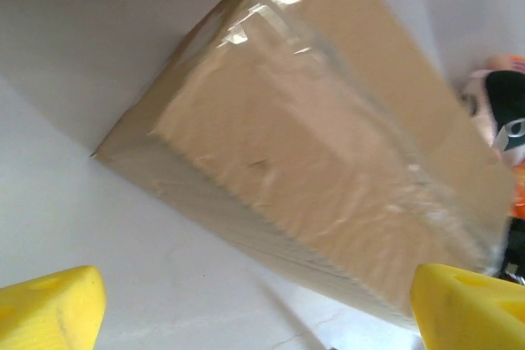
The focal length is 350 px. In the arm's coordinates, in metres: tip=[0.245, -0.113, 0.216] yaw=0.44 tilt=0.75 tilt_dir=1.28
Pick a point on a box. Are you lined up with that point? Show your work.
Box: at (299, 128)
Going straight down, the gripper lands at: (118, 222)
Error right in the image ≈ 0.044 m
Error up in the image ≈ 0.050 m
Image right, in the arm's axes = (cos(yaw), sin(yaw)) = (cos(0.44), sin(0.44)) = (0.905, 0.426)
Image up, in the arm's axes = (-sin(yaw), cos(yaw)) = (-0.426, 0.905)
Move = error right * image right + error up * image up = 0.044 * (0.905, 0.426) + 0.050 * (-0.426, 0.905) = (0.019, 0.064) m
New position = tip + move = (0.245, -0.113) + (0.019, 0.064) = (0.264, -0.049) m
Distance to move = sqrt(0.019^2 + 0.064^2) = 0.067 m
Lined up (within 0.02 m)? 0.067 >= 0.02, so no
